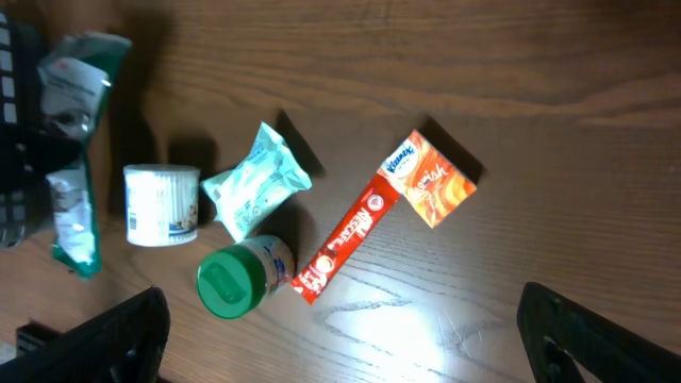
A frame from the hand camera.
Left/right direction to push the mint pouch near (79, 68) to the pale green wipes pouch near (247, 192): right.
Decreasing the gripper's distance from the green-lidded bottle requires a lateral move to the left.
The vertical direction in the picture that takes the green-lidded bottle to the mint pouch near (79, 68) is up.
